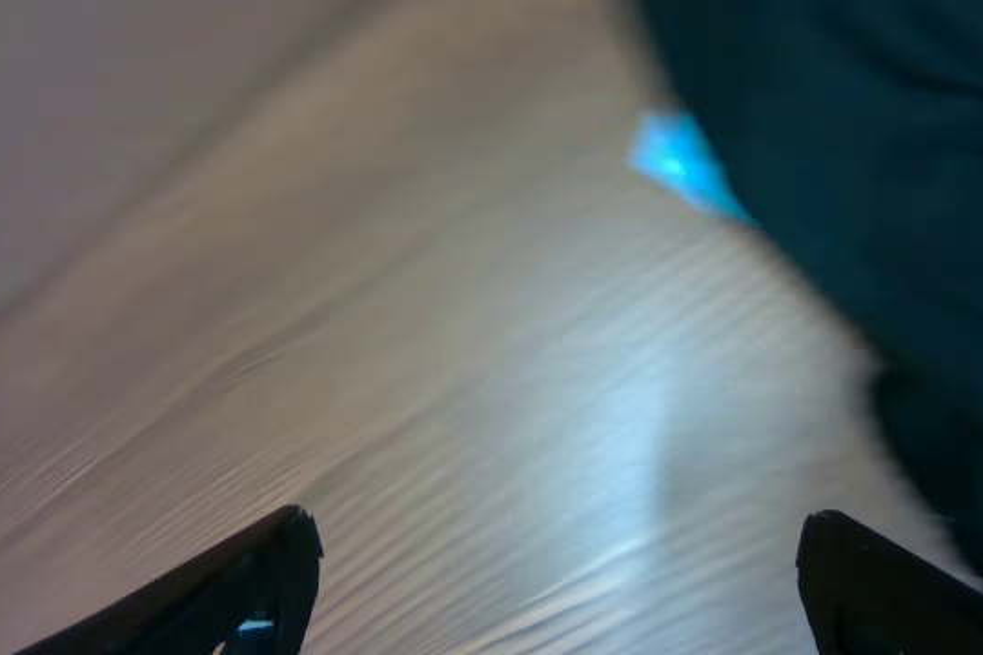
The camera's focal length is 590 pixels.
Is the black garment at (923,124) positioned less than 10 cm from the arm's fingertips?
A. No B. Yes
A.
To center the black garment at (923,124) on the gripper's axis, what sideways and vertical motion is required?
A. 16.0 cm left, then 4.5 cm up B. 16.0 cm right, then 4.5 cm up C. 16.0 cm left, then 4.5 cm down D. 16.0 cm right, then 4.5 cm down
B.
